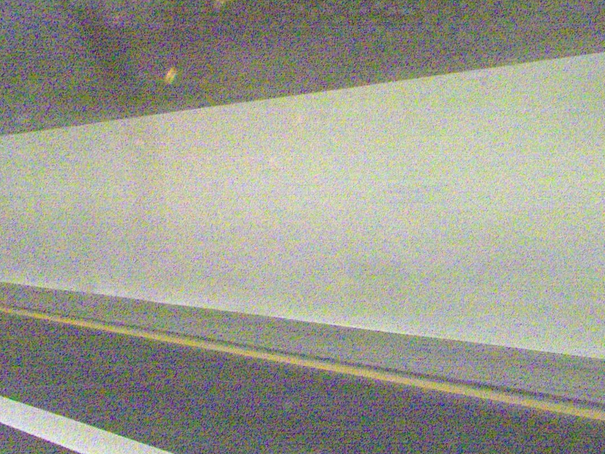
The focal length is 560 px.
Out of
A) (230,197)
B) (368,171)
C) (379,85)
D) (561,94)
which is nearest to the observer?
(561,94)

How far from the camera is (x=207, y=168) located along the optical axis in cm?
914

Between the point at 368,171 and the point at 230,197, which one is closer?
the point at 368,171

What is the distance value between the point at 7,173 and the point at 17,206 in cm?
76

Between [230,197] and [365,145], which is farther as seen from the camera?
[230,197]

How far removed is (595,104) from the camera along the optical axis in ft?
17.7

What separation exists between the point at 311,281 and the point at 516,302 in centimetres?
283

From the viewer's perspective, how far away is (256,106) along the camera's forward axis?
8170 millimetres

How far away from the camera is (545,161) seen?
5.82 m

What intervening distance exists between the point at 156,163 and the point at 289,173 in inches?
115

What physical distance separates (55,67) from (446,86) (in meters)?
7.45

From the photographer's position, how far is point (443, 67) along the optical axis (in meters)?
6.26

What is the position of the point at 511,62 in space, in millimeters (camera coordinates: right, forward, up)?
(2253, 5779, 1701)

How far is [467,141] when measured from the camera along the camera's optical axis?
6345 mm

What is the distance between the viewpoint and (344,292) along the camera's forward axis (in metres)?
7.38

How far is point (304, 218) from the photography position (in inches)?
313

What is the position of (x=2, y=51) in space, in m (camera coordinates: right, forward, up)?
(-5.53, 11.11, 3.14)

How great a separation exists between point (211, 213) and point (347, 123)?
9.60 ft

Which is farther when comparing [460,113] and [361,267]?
[361,267]

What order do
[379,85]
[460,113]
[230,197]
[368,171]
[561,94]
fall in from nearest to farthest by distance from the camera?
[561,94] < [460,113] < [379,85] < [368,171] < [230,197]

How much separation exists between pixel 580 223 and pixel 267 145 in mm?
4445

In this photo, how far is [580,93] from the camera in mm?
5465

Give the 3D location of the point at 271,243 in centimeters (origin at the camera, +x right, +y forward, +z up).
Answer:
(-42, 830, -23)
